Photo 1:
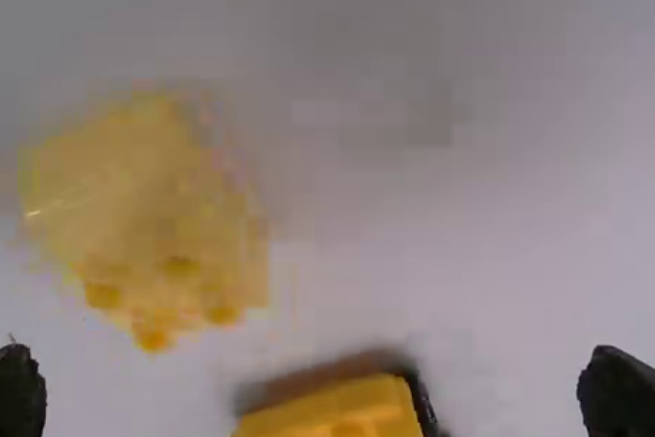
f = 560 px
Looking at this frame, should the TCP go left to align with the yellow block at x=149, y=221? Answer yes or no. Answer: Yes.
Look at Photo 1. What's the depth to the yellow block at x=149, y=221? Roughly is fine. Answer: 10 cm.
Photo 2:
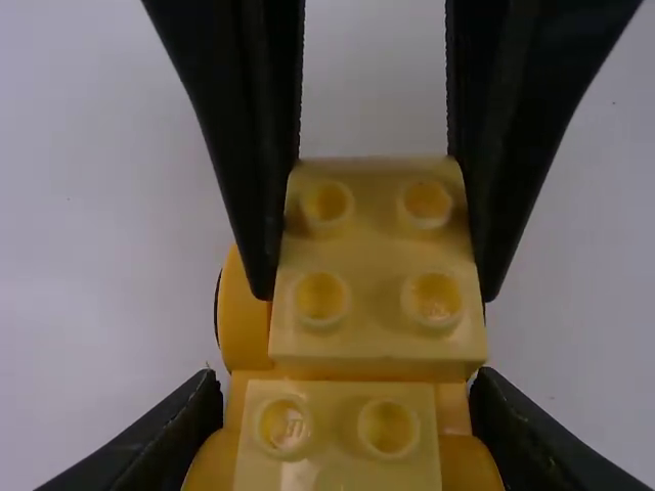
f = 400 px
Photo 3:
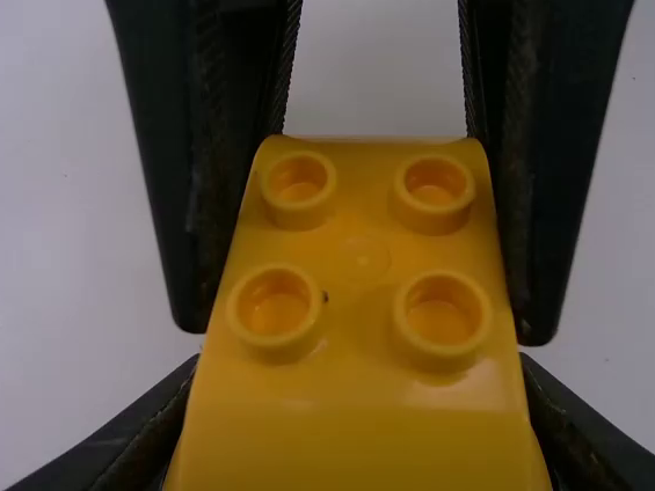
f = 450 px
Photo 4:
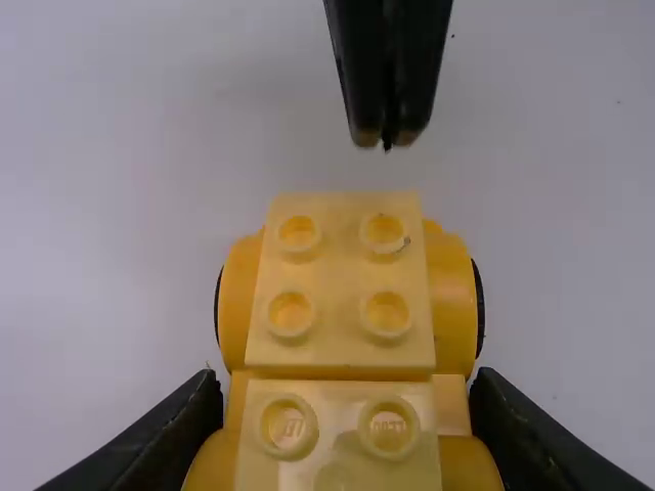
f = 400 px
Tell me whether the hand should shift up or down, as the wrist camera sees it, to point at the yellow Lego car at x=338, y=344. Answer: Up.
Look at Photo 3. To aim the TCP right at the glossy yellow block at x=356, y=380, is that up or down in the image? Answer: Up.
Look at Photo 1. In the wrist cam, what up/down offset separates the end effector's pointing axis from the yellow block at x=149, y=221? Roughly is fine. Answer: 2 cm up.
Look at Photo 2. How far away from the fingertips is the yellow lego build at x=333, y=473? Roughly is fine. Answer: 4 cm.
